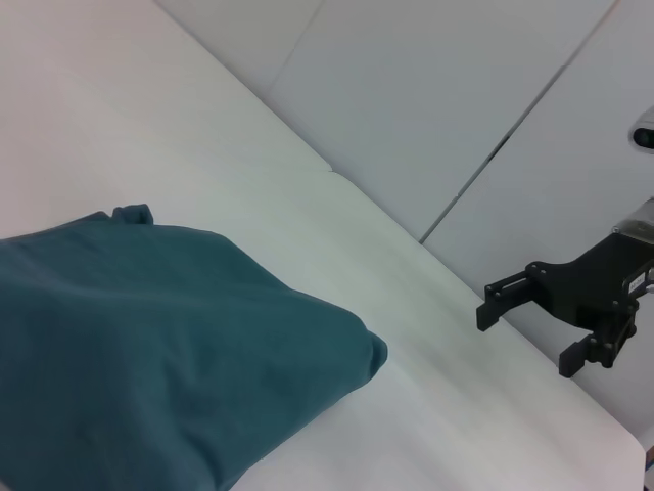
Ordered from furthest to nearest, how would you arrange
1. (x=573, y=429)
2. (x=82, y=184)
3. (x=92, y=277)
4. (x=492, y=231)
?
(x=492, y=231)
(x=573, y=429)
(x=82, y=184)
(x=92, y=277)

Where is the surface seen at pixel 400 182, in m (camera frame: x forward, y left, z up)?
(0.965, -0.124, 0.103)

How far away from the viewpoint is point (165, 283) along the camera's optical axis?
43.4 centimetres

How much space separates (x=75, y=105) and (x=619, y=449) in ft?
2.315

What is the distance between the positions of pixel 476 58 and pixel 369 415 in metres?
0.608

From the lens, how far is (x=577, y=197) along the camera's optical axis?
827mm

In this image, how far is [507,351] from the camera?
30.71 inches

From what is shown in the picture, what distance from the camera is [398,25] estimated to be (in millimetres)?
950

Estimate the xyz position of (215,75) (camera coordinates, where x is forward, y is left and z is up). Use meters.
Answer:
(1.036, 0.174, 0.288)

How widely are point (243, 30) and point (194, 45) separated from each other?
0.093 meters

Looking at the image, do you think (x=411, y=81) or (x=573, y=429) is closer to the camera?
(x=573, y=429)

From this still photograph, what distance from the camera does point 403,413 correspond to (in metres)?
0.496

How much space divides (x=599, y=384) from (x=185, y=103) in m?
0.660

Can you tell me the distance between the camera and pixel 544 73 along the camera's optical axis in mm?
841

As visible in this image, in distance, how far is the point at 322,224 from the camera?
2.457 feet

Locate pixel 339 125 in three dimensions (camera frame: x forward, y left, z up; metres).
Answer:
(1.017, -0.032, 0.202)

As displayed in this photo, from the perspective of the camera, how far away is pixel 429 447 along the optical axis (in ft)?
1.576

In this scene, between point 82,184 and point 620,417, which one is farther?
point 620,417

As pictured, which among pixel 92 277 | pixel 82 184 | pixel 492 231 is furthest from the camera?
pixel 492 231

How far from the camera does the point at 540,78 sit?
33.23 inches

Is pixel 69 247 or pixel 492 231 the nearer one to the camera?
pixel 69 247

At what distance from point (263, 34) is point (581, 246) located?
636 mm

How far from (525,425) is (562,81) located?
0.461 m
